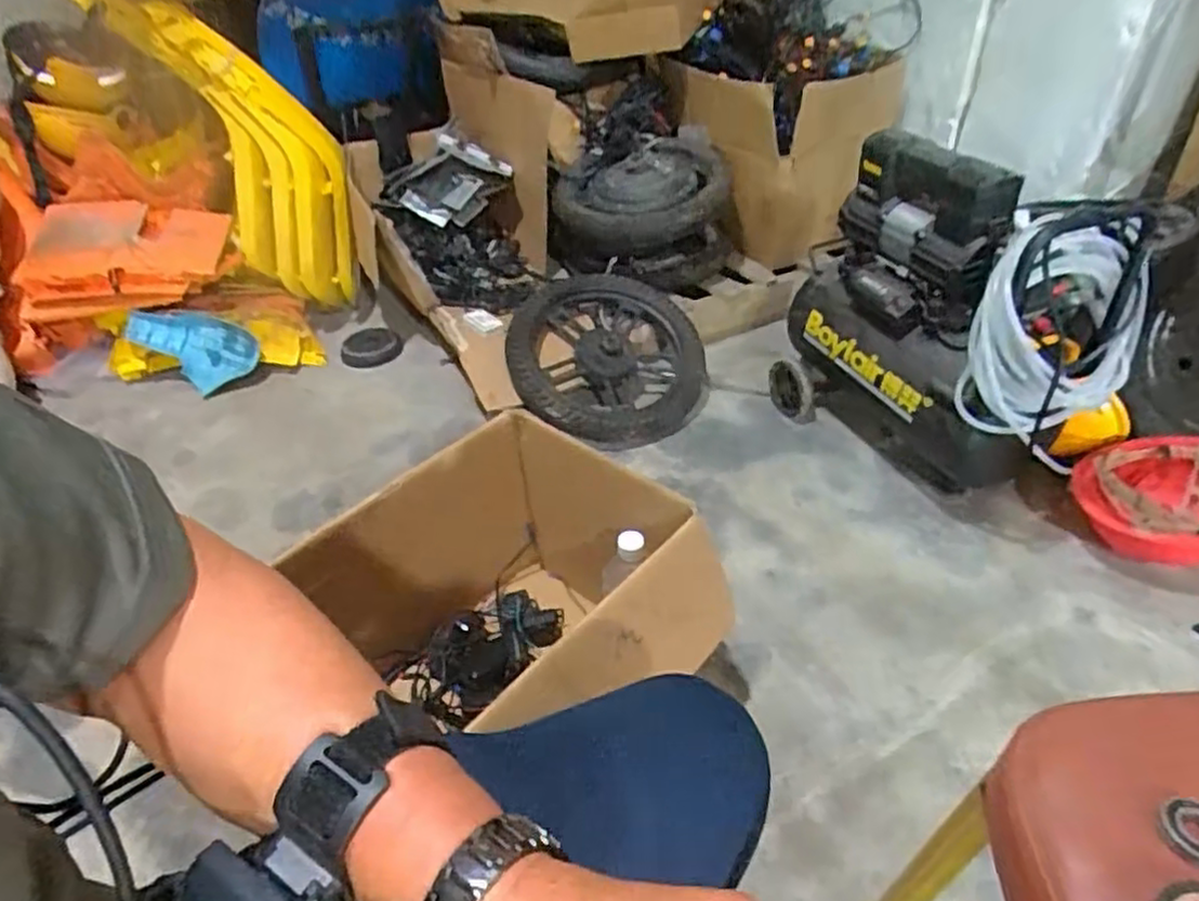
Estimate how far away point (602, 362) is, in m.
1.427
